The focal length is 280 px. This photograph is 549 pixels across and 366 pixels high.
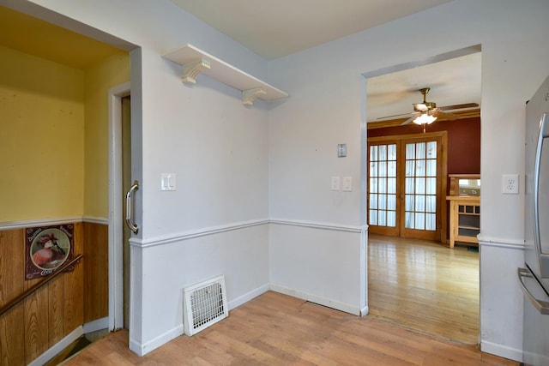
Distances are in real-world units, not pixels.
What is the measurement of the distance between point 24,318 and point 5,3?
246 cm

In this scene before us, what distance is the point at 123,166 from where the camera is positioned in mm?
2561

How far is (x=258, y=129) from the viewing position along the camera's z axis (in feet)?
9.47

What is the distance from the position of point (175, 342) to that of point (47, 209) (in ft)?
5.91

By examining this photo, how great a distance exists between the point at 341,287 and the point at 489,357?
3.58 feet

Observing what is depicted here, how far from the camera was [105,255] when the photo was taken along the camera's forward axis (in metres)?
2.61

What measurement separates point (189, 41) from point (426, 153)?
5.20 metres

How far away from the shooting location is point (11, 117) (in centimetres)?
242

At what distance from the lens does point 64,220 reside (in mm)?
2699

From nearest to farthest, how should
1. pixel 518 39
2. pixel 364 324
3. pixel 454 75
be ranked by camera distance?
pixel 518 39
pixel 364 324
pixel 454 75

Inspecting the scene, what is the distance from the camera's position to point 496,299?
186 centimetres

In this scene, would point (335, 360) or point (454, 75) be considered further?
point (454, 75)

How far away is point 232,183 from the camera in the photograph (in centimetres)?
259

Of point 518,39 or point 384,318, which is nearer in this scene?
point 518,39

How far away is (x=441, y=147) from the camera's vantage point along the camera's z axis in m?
5.51

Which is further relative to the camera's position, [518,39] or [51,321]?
[51,321]

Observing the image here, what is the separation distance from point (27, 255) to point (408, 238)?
19.8 ft

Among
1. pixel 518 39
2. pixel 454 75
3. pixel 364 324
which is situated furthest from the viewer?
pixel 454 75

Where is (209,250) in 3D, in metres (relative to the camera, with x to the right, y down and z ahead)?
(-0.56, 0.58, 2.37)

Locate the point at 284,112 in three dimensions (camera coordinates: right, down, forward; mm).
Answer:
(103, -738, 2898)

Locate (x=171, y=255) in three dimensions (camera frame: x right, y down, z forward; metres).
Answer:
(-0.77, 0.54, 2.07)

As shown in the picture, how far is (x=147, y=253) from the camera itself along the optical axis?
191 centimetres

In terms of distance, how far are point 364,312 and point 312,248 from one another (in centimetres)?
71
